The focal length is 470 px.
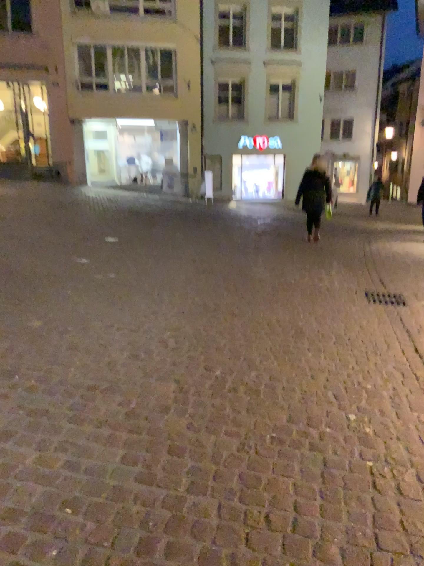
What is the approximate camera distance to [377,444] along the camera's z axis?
7.32 feet

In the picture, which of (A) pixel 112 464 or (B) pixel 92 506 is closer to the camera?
(B) pixel 92 506

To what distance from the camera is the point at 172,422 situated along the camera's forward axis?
2.33 metres

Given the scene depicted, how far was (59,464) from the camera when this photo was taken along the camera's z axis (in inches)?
77.3

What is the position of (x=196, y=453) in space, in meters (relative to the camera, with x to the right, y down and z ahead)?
(-0.06, 0.79, 2.10)

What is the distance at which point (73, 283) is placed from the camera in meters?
4.63

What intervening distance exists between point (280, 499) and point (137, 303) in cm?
256

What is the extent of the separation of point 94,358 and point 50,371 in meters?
0.30

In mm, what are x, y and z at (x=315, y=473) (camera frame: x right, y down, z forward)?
(445, 834, 2002)

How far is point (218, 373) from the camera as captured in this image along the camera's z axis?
289 centimetres

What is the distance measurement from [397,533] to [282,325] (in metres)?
2.16

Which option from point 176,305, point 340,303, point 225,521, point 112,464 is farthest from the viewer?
point 340,303

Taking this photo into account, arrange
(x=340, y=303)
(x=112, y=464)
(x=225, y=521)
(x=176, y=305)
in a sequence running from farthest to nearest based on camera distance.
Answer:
(x=340, y=303) > (x=176, y=305) > (x=112, y=464) > (x=225, y=521)

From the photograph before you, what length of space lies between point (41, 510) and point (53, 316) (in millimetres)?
2142

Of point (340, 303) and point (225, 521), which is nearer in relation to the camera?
point (225, 521)

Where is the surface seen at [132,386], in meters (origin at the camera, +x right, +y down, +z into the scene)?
(-0.44, 0.62, 2.66)

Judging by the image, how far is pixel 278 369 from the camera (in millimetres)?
3008

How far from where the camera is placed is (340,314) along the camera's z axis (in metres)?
4.15

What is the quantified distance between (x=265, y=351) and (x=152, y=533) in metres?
1.77

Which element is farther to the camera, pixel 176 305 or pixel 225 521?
pixel 176 305

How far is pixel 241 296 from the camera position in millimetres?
4535

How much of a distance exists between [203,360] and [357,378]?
3.22 feet

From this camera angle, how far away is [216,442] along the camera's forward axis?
2191mm
